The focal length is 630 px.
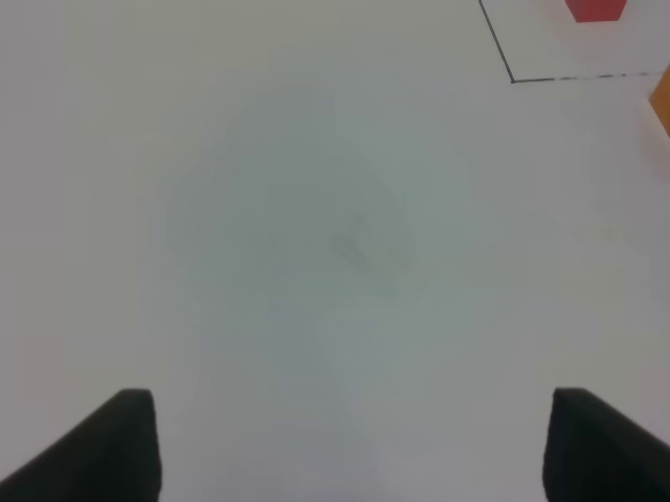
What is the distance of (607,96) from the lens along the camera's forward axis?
42.5cm

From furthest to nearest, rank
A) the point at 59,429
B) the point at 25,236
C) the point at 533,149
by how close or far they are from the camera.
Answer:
the point at 533,149 → the point at 25,236 → the point at 59,429

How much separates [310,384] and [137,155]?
18.0cm

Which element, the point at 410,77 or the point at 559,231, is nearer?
the point at 559,231

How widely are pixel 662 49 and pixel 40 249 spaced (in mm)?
429

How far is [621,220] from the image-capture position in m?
0.366

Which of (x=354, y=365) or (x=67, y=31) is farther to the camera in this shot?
(x=67, y=31)

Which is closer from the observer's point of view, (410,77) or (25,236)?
(25,236)

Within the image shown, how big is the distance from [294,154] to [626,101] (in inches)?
8.76

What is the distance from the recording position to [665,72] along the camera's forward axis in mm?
409

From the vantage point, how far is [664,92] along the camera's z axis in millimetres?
411

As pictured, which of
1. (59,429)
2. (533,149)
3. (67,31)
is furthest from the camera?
(67,31)

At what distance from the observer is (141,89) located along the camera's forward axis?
1.369 ft

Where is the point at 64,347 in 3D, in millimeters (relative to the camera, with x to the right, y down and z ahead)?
(-131, 48, 311)

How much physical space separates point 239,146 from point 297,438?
18.5 cm

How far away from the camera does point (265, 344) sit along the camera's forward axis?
31.4cm

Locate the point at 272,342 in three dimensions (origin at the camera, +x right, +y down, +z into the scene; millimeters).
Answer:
(-30, 47, 315)

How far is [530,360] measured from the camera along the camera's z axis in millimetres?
314

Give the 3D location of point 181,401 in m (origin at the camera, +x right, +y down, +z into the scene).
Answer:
(-0.071, 0.071, 0.297)

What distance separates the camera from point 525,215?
0.365m

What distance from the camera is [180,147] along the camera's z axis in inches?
15.31

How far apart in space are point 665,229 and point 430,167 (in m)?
0.136

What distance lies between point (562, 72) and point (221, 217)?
0.833ft
